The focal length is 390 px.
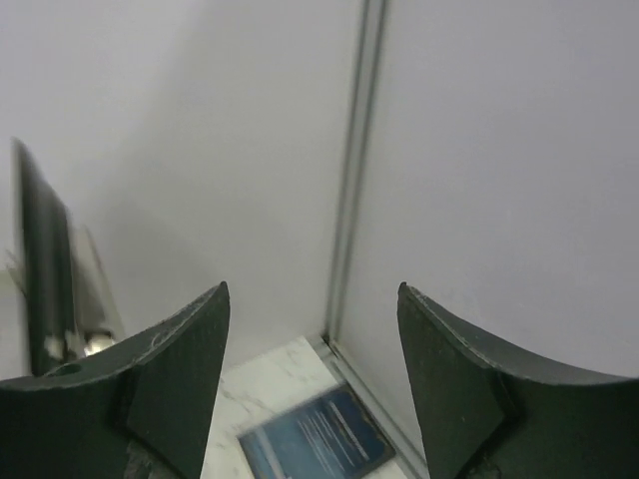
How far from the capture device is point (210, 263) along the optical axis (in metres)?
0.570

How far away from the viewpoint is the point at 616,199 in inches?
12.55

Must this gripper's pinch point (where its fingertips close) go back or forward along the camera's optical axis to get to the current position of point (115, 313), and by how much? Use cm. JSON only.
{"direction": "forward", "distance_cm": 15.1}

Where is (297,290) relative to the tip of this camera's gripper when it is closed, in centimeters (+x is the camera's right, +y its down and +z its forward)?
(-3.5, 7.1, 56.1)

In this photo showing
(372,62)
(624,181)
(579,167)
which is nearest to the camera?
(624,181)

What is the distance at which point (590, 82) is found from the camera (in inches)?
12.22

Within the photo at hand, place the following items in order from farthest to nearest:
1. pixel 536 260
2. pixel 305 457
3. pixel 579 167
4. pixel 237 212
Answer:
pixel 305 457, pixel 237 212, pixel 536 260, pixel 579 167

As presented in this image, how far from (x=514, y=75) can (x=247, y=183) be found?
0.333 metres

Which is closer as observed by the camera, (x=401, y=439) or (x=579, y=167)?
(x=579, y=167)

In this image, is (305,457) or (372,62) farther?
(305,457)

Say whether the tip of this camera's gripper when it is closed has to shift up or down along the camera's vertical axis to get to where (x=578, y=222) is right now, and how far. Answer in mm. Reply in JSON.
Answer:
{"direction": "up", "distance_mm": 37}

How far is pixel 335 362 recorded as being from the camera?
77.7 cm

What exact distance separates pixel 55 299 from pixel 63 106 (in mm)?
234

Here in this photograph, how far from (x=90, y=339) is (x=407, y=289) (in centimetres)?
23.1

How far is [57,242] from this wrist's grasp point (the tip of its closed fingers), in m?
0.193

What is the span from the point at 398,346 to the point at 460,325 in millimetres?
573

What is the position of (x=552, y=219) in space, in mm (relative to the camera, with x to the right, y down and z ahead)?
(224, -20, 369)

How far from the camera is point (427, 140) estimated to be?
18.56 inches

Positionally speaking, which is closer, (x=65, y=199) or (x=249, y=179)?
(x=65, y=199)

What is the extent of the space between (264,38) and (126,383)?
442 millimetres

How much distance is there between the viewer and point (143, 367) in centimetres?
7.7

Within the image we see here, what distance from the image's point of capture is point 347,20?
18.55 inches

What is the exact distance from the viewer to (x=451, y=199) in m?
0.467

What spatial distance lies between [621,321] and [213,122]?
0.458 metres

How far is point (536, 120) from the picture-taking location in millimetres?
356

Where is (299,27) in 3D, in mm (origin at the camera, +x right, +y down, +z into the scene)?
(-21, -245, 445)

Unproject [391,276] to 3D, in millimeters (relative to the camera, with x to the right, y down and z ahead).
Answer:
(116, 57, 610)
